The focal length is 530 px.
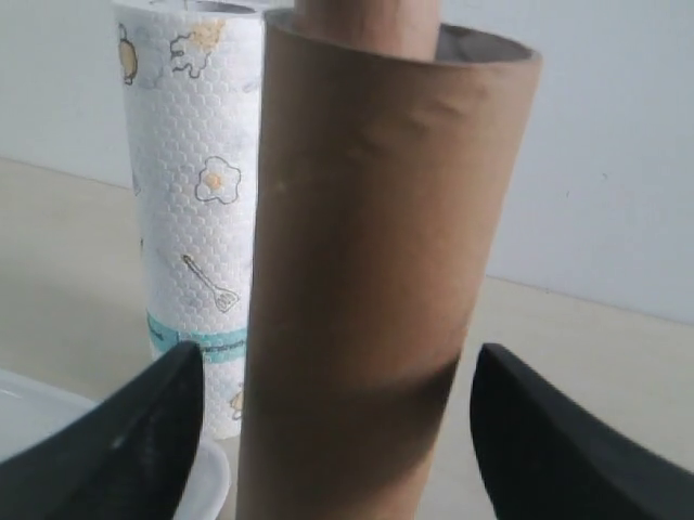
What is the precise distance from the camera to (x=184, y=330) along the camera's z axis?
0.297m

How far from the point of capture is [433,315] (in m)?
0.098

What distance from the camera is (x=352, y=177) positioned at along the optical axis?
0.084 metres

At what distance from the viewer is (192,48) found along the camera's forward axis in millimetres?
226

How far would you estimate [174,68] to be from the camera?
9.09 inches

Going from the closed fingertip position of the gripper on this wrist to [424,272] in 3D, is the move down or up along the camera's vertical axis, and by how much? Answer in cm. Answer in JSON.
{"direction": "up", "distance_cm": 2.6}

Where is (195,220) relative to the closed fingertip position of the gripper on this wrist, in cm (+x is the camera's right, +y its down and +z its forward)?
(-7.3, -4.0, 14.3)

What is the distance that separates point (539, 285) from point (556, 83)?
191 mm

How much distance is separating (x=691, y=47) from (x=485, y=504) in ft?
1.141

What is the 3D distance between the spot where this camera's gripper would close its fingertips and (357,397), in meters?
0.017

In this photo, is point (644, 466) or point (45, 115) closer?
point (644, 466)

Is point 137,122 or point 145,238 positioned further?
point 145,238

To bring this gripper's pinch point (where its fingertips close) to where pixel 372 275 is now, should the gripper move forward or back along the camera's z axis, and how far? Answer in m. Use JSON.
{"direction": "back", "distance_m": 0.030}

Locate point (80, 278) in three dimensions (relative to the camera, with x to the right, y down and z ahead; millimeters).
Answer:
(-229, 36, 466)

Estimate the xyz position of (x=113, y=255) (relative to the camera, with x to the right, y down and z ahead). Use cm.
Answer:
(-21.7, 1.7, 50.3)

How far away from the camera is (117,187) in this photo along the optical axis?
0.628 m

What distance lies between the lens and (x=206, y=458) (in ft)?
1.021

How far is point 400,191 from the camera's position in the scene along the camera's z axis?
0.084m

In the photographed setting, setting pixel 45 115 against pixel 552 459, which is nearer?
pixel 552 459

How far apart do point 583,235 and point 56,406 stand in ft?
1.421

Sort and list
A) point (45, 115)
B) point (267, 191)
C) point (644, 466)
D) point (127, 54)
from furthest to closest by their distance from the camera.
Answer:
point (45, 115) → point (127, 54) → point (267, 191) → point (644, 466)

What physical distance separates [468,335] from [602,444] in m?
0.379

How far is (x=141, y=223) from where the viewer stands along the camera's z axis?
28.0 cm

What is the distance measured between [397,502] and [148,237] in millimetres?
203

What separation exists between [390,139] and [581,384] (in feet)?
1.285

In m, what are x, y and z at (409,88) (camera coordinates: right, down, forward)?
(0.009, -0.021, 0.076)

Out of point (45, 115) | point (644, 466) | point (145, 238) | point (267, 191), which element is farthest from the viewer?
point (45, 115)
